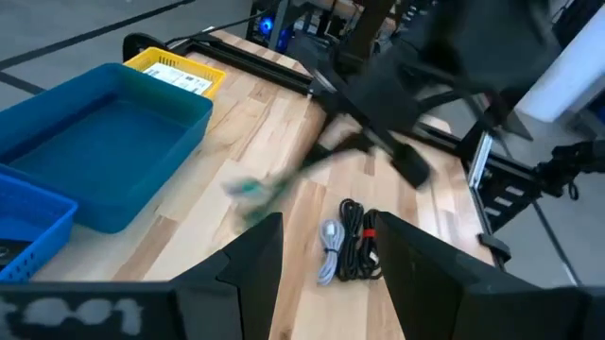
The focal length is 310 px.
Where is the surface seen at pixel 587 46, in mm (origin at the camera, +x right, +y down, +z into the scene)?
(3357, -1500, 3603)

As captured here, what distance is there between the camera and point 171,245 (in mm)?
373

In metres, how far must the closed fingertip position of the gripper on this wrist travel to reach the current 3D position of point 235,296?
0.06

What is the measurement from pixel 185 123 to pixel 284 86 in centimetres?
30.9

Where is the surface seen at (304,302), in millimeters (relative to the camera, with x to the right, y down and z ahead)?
(0, 158, 373)

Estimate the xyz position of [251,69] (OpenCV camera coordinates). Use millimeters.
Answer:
(-130, -257, 758)

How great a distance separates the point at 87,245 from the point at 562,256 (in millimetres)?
2778

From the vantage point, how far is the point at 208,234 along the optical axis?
0.40 m

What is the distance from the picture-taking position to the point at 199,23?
302.7 cm

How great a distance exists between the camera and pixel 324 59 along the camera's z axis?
0.914ft

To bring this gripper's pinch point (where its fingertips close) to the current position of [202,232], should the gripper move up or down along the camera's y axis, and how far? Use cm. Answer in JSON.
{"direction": "down", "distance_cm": 5.9}

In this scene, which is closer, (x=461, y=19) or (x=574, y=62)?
(x=461, y=19)

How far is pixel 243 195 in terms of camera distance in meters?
0.47

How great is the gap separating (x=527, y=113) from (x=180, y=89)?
5.01m

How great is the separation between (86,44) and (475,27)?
267.3 centimetres

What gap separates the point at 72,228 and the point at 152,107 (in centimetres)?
25.1

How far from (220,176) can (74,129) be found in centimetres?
22.4

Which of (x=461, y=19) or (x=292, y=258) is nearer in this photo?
(x=461, y=19)

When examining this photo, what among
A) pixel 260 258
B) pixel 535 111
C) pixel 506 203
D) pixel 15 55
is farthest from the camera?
pixel 535 111

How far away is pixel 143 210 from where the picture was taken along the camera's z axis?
1.296 ft

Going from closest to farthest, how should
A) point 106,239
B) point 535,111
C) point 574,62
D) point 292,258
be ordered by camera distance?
point 106,239 → point 292,258 → point 574,62 → point 535,111

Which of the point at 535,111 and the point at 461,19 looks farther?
the point at 535,111

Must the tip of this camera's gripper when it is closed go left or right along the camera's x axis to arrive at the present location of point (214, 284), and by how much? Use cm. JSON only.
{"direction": "left", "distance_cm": 2.7}

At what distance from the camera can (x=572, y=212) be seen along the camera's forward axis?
2603 mm

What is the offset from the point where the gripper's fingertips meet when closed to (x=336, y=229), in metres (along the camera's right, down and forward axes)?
(0.037, 0.065, 0.346)

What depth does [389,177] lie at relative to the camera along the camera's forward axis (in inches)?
24.66

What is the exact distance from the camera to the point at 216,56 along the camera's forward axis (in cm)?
75.2
